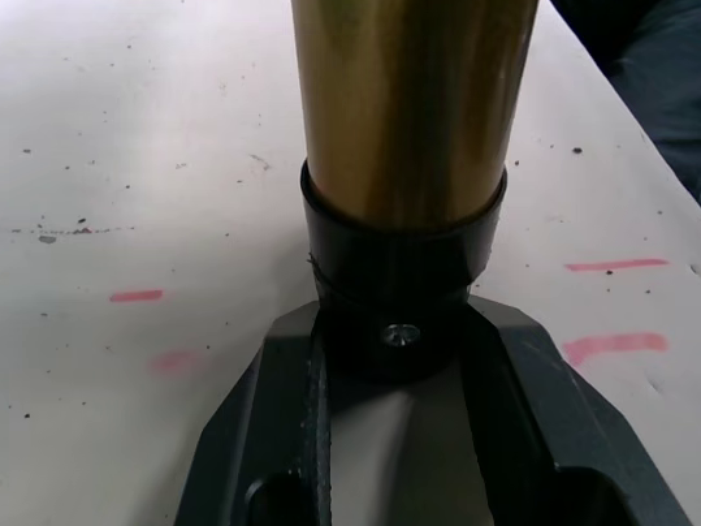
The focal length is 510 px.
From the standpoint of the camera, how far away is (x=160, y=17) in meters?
0.19

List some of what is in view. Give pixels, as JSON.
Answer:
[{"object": "hand pump", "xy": [407, 82]}]

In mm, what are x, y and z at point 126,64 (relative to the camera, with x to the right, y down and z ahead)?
(-77, -68, 173)

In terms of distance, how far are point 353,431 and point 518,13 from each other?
7.0 centimetres

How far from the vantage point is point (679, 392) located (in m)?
0.10

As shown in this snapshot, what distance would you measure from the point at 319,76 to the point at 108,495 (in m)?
0.08

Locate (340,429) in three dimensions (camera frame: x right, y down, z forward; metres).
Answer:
(-0.002, 0.030, 0.092)

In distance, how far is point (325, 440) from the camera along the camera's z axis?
7.9cm

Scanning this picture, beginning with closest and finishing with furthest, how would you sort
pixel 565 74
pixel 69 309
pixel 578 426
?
pixel 578 426 → pixel 69 309 → pixel 565 74

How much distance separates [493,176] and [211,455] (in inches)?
2.03

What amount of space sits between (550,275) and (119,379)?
0.309 feet

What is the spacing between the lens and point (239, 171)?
0.450 feet

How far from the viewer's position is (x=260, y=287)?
112 mm

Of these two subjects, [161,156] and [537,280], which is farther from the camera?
[161,156]

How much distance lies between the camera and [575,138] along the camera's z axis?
150mm

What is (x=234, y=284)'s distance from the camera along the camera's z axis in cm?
11.3

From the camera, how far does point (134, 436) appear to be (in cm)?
9.2

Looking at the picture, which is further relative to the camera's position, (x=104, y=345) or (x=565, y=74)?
(x=565, y=74)
